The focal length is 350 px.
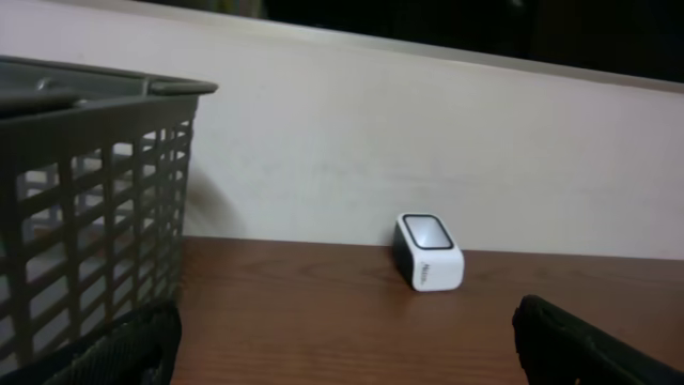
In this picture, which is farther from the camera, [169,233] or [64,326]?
[169,233]

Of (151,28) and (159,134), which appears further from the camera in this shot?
(151,28)

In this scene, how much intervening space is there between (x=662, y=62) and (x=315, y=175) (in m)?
0.83

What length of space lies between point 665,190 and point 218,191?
92.1 centimetres

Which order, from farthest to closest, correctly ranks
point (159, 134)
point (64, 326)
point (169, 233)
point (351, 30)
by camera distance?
point (351, 30) → point (169, 233) → point (159, 134) → point (64, 326)

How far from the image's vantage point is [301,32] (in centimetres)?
55.8

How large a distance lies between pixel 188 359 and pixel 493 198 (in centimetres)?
58.8

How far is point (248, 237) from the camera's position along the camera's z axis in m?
0.65

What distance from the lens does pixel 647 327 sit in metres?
0.53

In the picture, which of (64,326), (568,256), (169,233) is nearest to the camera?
(64,326)

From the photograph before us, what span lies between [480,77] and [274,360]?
1.810 feet

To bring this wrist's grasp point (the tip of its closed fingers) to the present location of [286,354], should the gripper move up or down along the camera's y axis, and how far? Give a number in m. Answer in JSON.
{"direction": "down", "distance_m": 0.150}

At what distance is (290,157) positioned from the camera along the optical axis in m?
0.61

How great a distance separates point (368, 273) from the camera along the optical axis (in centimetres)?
58.3

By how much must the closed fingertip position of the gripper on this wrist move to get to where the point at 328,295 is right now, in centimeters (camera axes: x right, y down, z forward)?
(-2.2, 11.7, 41.5)

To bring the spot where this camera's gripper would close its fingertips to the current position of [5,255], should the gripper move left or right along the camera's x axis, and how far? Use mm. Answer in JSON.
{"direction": "left", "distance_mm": 157}

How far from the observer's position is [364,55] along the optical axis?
574 mm

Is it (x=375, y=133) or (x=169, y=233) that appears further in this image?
(x=375, y=133)

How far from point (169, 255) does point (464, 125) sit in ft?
1.71

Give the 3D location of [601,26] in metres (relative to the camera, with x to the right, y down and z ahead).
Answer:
(0.546, -0.355, 0.730)

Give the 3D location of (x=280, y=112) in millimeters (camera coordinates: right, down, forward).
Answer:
(-108, -136, 588)

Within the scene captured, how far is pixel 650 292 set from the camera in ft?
2.08

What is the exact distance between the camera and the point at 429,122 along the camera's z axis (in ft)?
2.04

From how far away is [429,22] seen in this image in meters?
0.68

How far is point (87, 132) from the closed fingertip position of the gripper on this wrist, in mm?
183

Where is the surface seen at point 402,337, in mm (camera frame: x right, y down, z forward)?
(75, 185, 444)

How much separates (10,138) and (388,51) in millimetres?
529
